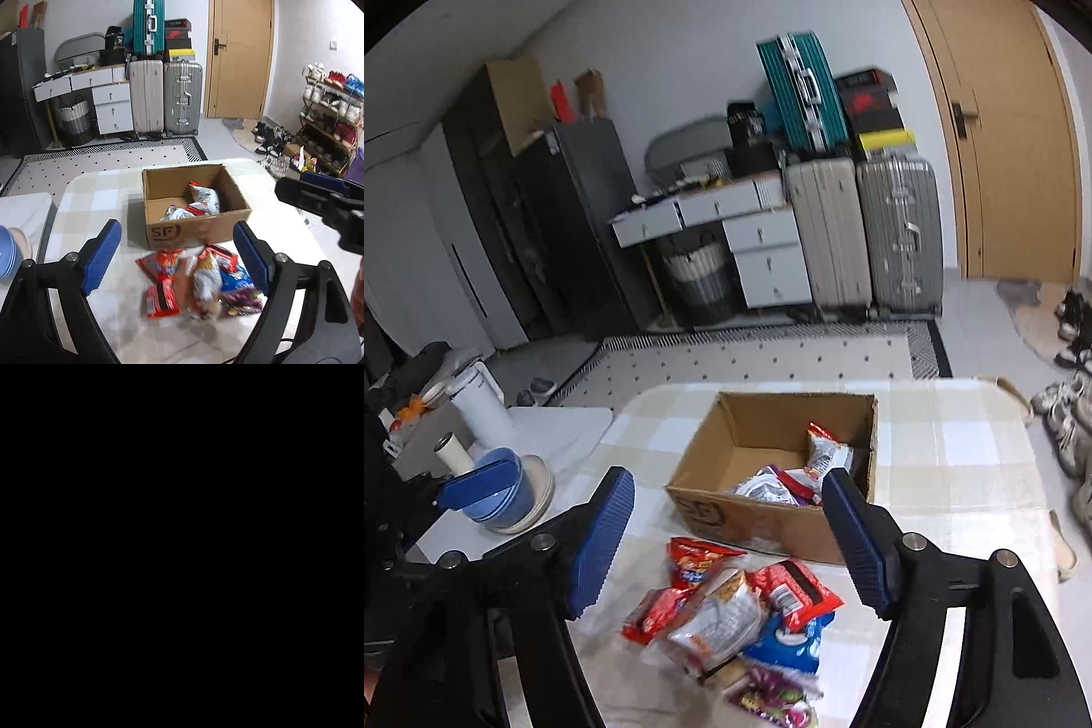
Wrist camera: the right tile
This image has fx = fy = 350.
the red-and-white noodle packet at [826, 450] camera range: 0.40 m
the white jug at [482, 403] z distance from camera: 0.94 m
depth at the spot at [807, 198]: 1.52 m
